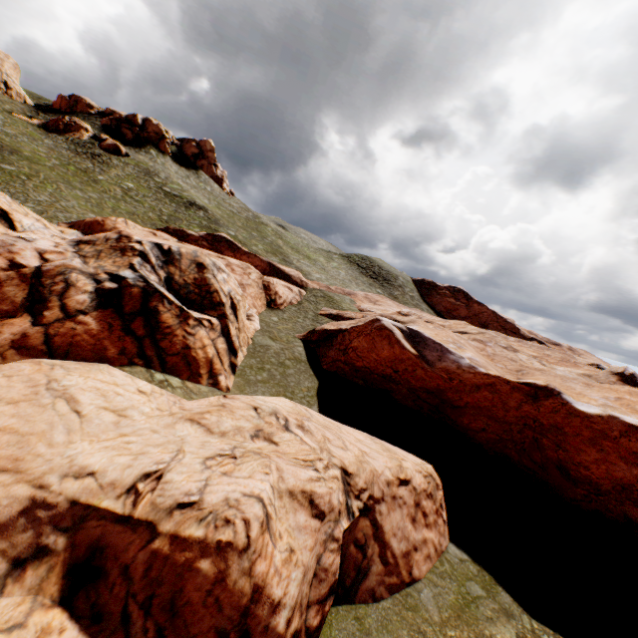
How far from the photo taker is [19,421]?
29.7 ft

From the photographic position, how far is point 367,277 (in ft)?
201

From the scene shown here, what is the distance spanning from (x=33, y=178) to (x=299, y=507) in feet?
126

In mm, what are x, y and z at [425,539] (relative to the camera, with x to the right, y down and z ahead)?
(4553, 9469, 13680)

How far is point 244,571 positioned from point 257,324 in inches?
803

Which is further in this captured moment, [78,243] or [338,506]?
[78,243]

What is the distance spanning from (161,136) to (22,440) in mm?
64890

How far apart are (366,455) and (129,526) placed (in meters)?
9.29

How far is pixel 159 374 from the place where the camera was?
15031 mm

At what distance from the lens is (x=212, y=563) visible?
23.2ft

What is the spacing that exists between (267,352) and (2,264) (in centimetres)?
1478

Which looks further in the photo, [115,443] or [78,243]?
[78,243]

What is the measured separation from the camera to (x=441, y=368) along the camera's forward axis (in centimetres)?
2136

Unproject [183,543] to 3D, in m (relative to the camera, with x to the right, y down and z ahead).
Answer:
(-3.08, 5.12, 7.27)

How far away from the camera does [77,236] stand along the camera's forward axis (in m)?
23.1

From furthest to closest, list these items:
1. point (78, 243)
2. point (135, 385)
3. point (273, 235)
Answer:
point (273, 235) → point (78, 243) → point (135, 385)

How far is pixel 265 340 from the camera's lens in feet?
82.4

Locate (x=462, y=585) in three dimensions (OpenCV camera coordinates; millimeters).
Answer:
(5868, 10939, 13086)

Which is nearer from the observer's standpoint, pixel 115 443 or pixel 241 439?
pixel 115 443

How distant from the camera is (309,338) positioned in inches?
1082

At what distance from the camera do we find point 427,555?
43.9ft

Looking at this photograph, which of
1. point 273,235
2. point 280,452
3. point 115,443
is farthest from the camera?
point 273,235

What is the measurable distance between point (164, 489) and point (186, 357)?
345 inches
